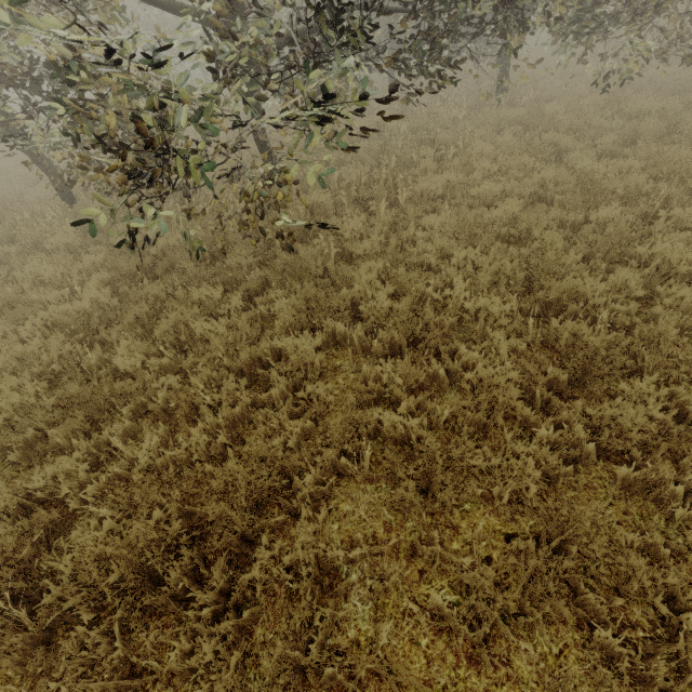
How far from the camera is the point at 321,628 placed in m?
2.57

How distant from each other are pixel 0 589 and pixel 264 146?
8686 millimetres

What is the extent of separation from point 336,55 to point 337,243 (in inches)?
119

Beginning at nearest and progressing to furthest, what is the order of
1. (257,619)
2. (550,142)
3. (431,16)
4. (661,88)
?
(257,619) → (431,16) → (550,142) → (661,88)

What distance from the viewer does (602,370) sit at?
348 centimetres

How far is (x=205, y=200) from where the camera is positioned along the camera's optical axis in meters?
8.68

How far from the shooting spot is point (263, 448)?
3529mm

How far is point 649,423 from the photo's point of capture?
302 cm

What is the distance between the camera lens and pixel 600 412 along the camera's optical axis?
123 inches

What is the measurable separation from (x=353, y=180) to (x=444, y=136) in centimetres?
366

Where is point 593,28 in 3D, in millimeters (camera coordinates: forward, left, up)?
(7977, -5696, 7316)

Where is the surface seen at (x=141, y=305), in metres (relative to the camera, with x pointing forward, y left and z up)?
(5.24, 3.10, 0.61)

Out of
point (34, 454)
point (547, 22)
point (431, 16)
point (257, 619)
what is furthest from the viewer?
point (547, 22)

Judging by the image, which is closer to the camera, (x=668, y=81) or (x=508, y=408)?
(x=508, y=408)

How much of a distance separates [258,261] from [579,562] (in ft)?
21.0

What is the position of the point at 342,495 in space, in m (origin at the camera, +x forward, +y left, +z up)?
(3.27, 0.04, -1.42)

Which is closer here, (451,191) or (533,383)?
(533,383)

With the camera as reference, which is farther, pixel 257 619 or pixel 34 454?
pixel 34 454

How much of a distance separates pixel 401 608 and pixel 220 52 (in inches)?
273

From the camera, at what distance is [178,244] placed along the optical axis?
263 inches

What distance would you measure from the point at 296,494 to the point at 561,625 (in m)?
2.22

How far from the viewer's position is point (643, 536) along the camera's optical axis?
257cm

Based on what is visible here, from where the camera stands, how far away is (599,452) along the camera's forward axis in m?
3.18
